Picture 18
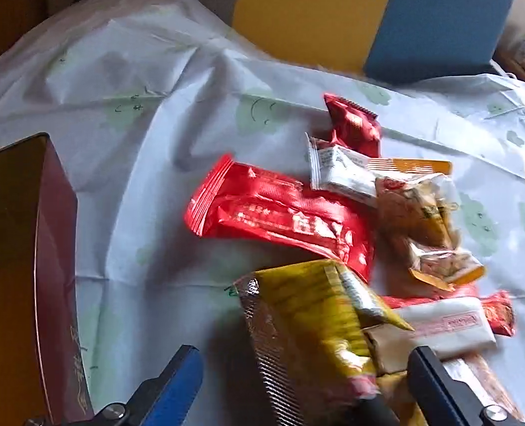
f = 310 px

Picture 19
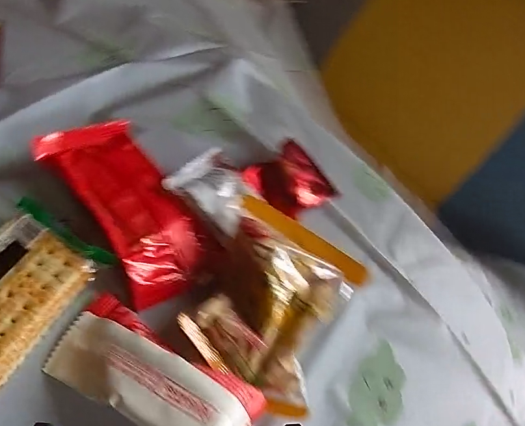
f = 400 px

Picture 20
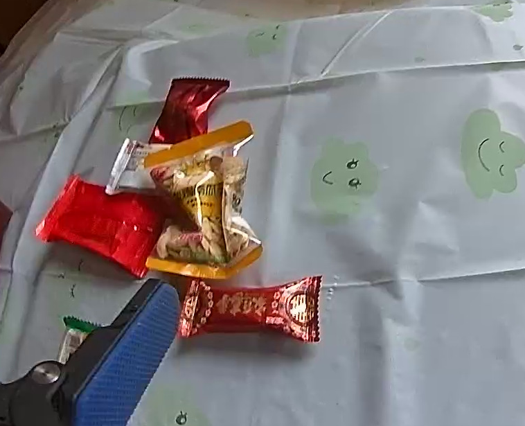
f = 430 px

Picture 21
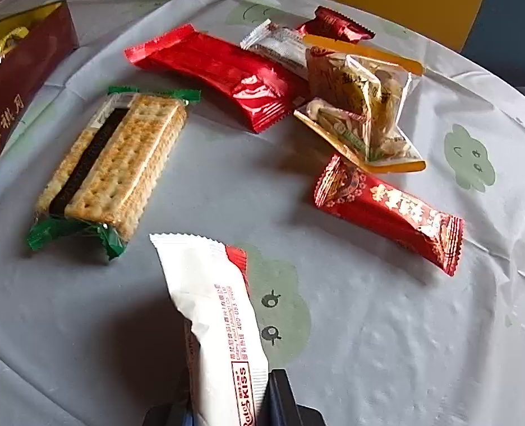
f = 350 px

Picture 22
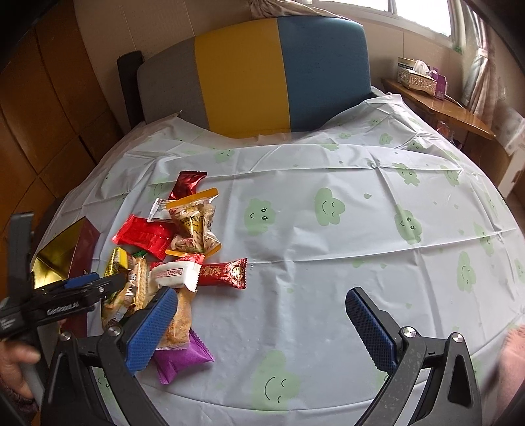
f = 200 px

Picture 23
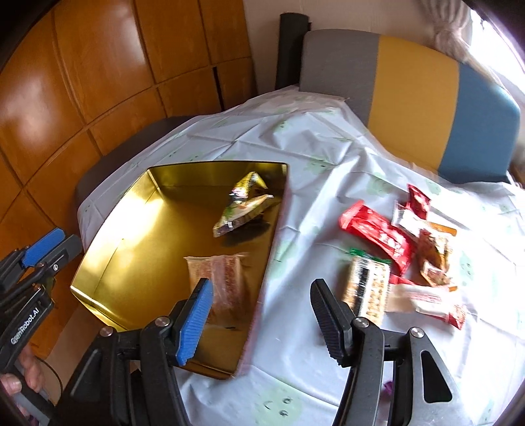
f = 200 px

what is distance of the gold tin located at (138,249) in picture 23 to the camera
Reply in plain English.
Around 28.0 cm.
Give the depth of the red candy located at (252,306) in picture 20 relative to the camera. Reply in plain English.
Its depth is about 22.9 cm.
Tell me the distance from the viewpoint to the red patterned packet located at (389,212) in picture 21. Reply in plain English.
15.8 cm, roughly.
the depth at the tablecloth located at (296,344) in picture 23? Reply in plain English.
Approximately 17.8 cm.
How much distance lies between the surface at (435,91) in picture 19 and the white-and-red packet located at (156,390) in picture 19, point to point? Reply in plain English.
Just about 81.3 cm.
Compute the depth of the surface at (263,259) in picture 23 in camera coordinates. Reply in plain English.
Roughly 24.6 cm from the viewpoint.
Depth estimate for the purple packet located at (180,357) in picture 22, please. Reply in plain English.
The depth is 15.5 cm.
